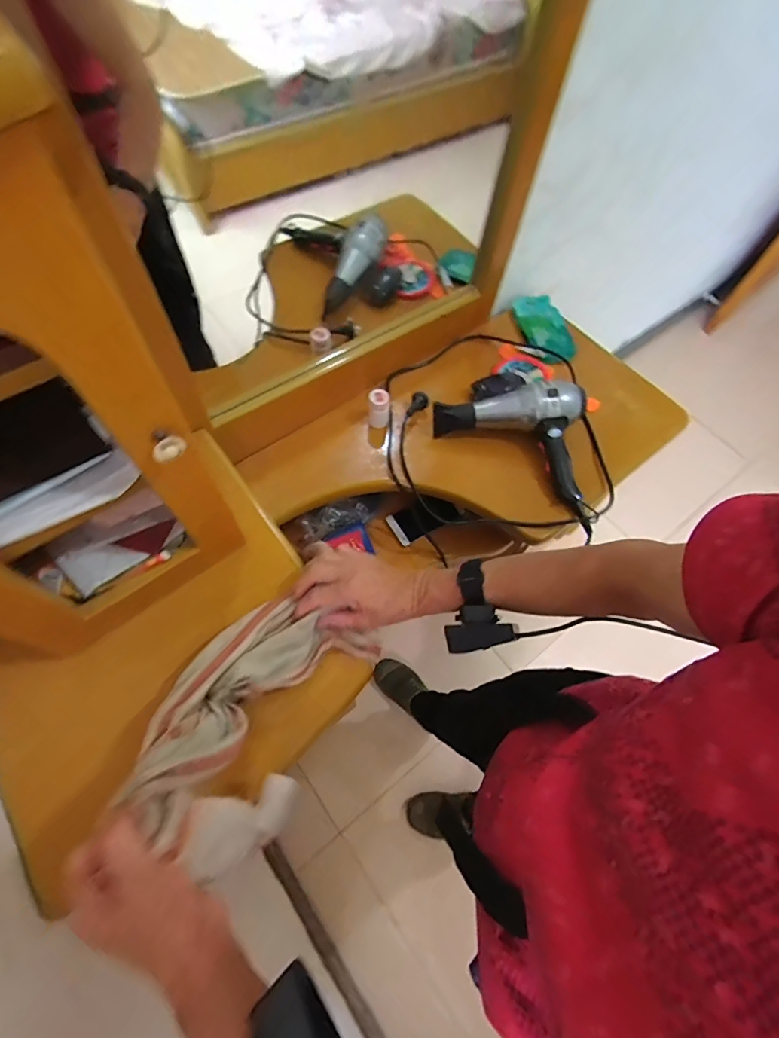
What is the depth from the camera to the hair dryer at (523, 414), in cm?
76.2
